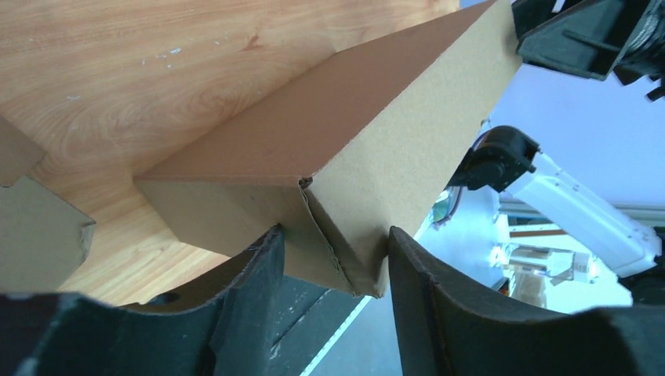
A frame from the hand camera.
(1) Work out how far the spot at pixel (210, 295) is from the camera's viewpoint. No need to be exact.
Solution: 73 mm.
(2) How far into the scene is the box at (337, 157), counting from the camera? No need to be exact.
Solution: 131 mm.
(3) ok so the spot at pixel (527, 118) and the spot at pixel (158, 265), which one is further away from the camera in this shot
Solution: The spot at pixel (527, 118).
